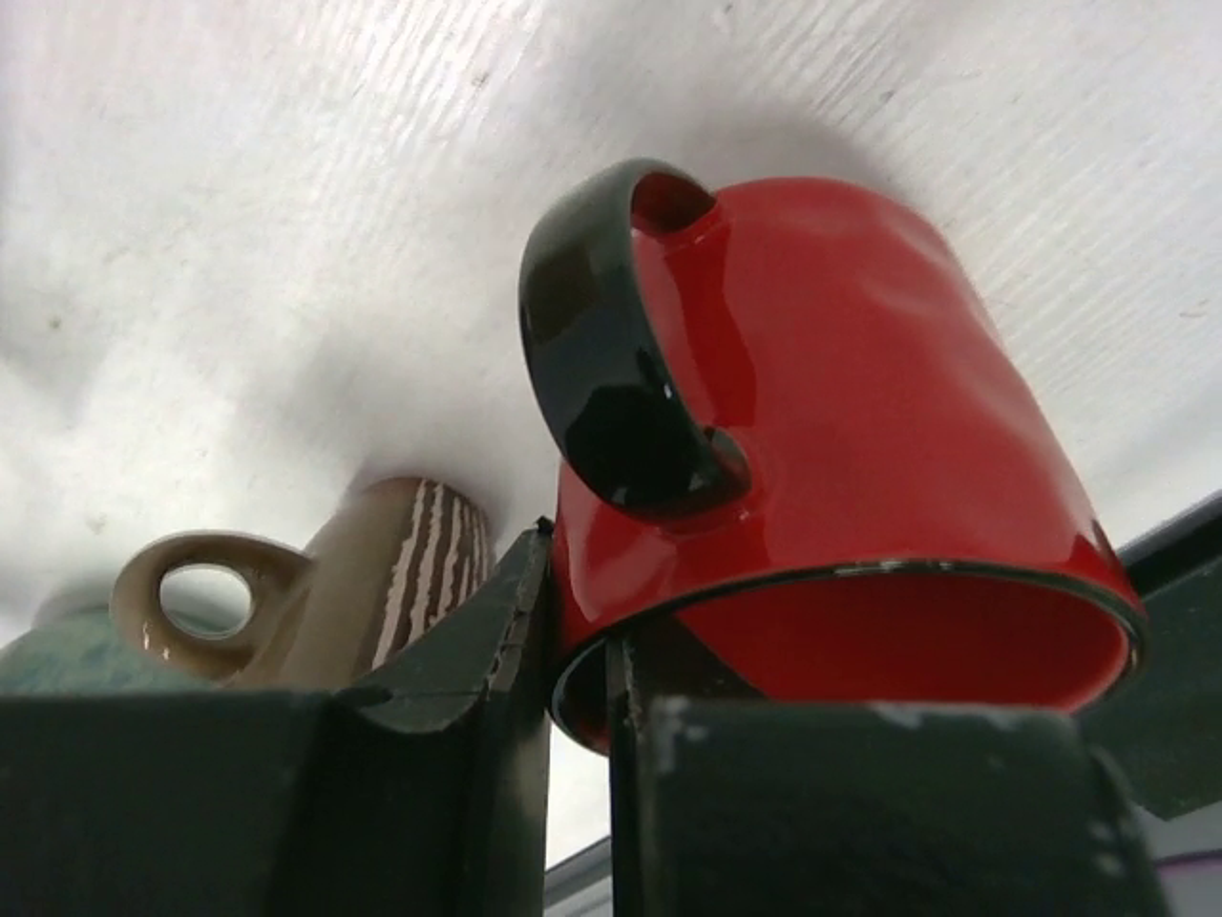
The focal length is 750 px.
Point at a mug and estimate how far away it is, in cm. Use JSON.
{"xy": [401, 554], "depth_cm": 17.8}
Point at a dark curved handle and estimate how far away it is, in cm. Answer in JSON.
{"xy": [621, 425], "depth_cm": 8.6}
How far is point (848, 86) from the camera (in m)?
0.142
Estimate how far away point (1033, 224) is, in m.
0.157
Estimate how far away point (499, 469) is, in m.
0.206
